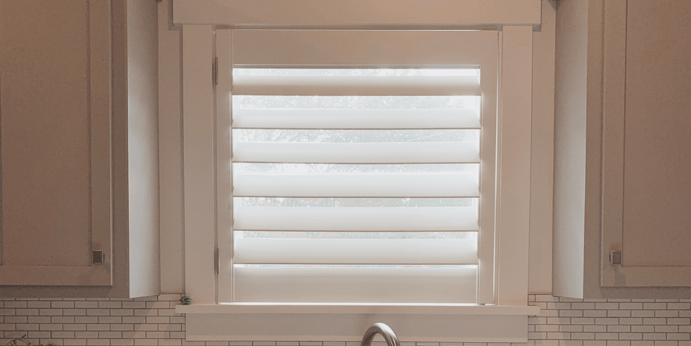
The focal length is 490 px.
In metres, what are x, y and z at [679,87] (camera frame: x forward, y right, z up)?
(1.43, 0.97, 0.25)

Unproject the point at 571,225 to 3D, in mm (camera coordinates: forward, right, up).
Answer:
(1567, 721, -166)

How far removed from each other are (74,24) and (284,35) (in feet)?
2.03

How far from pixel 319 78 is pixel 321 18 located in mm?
193

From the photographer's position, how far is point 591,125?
145cm

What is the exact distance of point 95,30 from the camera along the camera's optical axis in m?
1.41

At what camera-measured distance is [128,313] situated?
5.66 ft

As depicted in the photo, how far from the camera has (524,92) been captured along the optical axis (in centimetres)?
165

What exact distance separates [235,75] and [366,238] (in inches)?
28.1

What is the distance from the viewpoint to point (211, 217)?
5.45 ft

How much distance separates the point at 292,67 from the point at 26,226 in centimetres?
93

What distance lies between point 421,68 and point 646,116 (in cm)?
69

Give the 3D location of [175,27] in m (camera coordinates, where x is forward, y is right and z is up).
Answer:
(1.68, -0.58, 0.49)

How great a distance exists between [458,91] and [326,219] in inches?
24.3

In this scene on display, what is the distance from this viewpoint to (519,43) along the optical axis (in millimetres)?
1648

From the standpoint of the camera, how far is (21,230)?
141 cm

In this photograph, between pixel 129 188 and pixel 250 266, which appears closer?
pixel 129 188

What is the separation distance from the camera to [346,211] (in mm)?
1660

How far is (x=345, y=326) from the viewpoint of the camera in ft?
5.50
